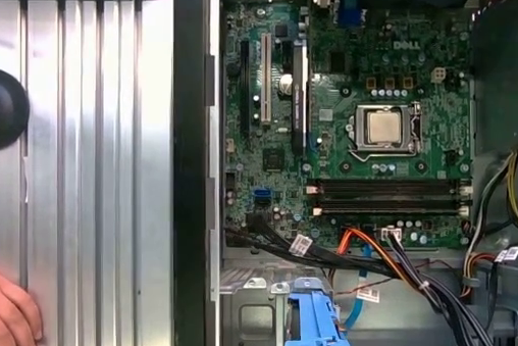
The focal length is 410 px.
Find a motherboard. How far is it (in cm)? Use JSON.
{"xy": [348, 99], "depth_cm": 39.9}
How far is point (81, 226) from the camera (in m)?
0.42
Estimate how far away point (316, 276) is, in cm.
35.1
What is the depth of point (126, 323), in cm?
42.1
